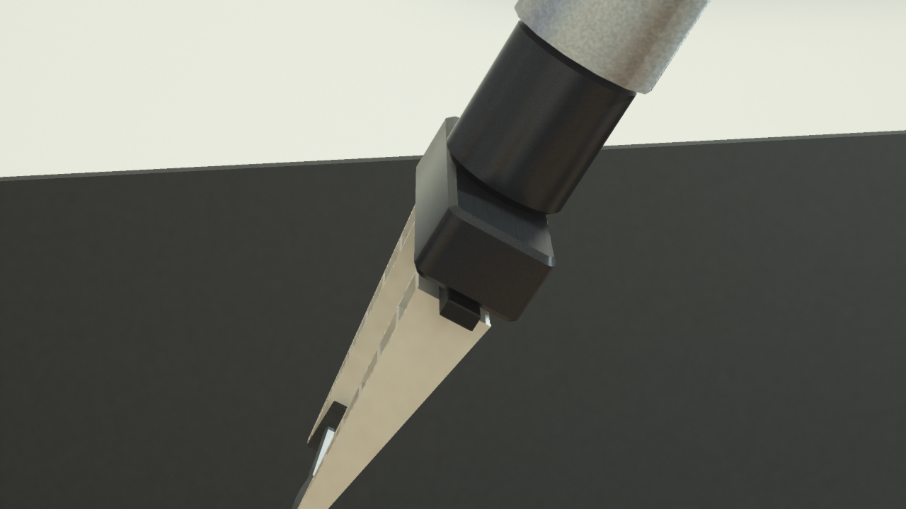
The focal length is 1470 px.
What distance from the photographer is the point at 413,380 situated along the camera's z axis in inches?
18.79

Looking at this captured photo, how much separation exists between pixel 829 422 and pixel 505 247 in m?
0.68

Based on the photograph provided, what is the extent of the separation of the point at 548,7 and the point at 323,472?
0.17 m

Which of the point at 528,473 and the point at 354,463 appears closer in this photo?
the point at 354,463

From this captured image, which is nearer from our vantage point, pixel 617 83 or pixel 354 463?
pixel 617 83

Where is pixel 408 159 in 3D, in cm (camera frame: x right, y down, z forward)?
(-2.9, -6.1, 95.1)

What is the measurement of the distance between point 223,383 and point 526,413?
0.21m

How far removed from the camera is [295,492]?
969 mm

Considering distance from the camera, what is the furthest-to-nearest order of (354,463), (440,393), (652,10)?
(440,393), (354,463), (652,10)

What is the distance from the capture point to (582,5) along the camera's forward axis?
44.5 centimetres

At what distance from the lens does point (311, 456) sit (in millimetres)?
968

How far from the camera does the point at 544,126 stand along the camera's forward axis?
45.9cm

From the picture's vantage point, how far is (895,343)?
1067 mm

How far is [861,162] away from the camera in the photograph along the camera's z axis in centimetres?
103.4

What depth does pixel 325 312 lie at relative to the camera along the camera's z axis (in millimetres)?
953

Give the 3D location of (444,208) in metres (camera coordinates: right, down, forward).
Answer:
(-0.003, -0.014, 0.450)

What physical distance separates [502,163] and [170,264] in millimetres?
497

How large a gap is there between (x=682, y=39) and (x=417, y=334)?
0.409ft

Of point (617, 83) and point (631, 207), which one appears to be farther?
point (631, 207)

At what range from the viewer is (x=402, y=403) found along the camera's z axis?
0.48 metres

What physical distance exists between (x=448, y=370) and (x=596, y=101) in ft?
0.32

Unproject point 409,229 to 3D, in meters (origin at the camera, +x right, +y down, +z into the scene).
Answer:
(-0.016, -0.009, 0.536)

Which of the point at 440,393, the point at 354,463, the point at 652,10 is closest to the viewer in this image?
the point at 652,10
